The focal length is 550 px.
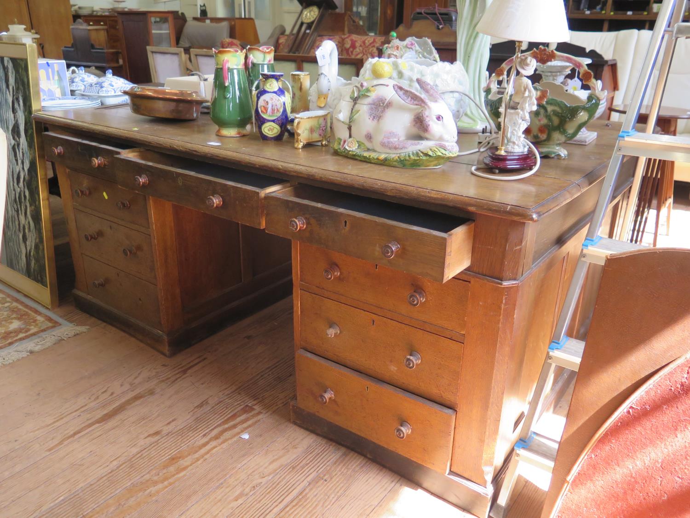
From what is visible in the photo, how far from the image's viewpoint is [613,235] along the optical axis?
1.76 metres

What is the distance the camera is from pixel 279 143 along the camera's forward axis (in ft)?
4.76

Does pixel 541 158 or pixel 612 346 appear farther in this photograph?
pixel 541 158

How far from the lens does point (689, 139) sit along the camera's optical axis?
88cm

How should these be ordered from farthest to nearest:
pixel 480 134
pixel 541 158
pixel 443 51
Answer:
pixel 443 51
pixel 480 134
pixel 541 158

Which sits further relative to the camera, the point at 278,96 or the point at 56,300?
the point at 56,300

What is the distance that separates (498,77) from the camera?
1.26m

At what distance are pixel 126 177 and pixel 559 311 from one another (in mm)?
1182

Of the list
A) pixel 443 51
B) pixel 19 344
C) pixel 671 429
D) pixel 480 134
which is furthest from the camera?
pixel 443 51

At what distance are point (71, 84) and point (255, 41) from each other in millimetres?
5500

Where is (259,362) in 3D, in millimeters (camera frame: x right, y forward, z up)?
(-284, 1822, -343)

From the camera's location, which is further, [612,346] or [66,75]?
[66,75]

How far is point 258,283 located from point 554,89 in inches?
49.2

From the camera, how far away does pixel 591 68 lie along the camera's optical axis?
3350 millimetres

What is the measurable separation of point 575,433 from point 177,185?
40.2 inches

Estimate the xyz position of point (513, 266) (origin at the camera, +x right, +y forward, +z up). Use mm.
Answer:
(312, 1020, -14)

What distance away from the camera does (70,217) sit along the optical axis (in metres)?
1.95

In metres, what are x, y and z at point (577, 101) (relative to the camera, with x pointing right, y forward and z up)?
(0.52, 1.24, 0.35)

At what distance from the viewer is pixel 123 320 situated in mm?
1928

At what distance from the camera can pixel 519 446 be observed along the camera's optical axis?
118 cm

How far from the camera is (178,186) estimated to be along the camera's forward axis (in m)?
1.35

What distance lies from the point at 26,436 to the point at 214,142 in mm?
933

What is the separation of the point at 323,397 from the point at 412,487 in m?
0.30
